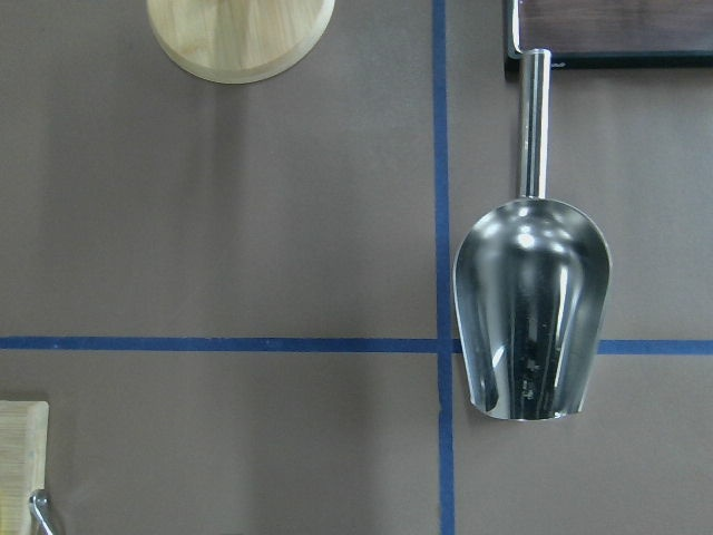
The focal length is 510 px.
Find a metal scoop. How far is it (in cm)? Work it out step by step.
Location: (533, 264)
Opposite edges: (474, 226), (607, 249)
Span in the image = √((607 − 474)² + (249 − 226)²) = 135 px
Actual span ≈ 8.2 cm
Depth = focal length × actual span / span in the image = 510 × 8.2 / 135 = 31.0 cm
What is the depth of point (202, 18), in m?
0.400
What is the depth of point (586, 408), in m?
0.351
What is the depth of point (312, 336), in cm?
37.3
